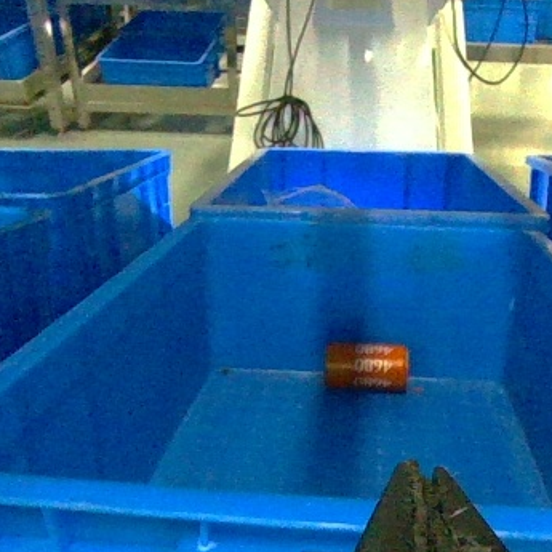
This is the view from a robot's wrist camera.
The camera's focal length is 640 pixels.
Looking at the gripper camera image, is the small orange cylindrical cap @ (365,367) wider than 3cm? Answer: Yes
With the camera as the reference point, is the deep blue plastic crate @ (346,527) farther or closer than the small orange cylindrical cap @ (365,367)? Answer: Closer
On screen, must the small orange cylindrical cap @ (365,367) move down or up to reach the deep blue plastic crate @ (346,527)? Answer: Down
